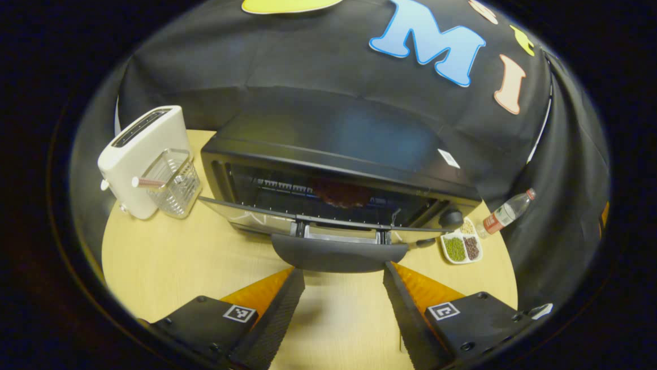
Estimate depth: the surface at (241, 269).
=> 21.7 cm
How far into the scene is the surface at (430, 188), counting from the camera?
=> 14.8 cm
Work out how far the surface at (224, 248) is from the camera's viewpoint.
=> 23.4 cm
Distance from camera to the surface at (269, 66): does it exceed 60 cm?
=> no
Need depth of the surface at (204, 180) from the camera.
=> 31.6 cm
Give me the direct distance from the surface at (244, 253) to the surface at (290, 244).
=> 16.9 cm
